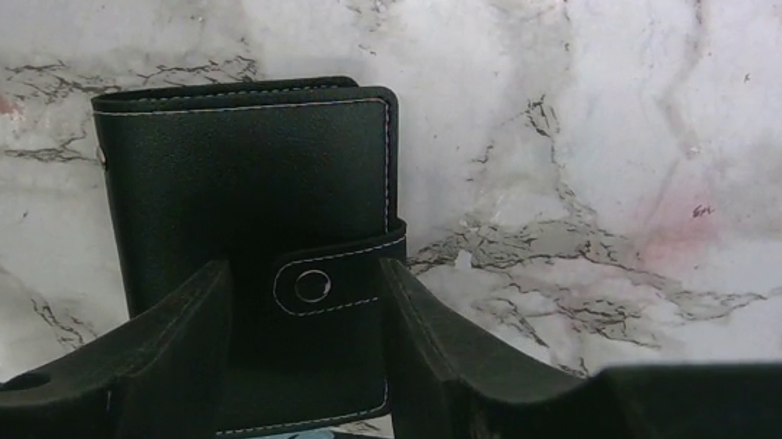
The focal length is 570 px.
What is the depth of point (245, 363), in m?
0.17
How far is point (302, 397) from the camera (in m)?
0.17
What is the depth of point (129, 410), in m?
0.08
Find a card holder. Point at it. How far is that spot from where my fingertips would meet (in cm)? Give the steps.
Where the fingertips would meet: pixel (302, 274), depth ≈ 14.9 cm
Card holder: pixel (269, 175), depth ≈ 14.8 cm
Forward = object depth − fingertip depth = 14.8 − 14.9 = -0.1 cm
Right of the fingertips ≈ -0.9 cm
Down from the fingertips ≈ -2.6 cm
Total distance = √(forward² + right² + down²) = √((-0.1)² + (-0.9)² + (-2.6)²) = 2.8 cm
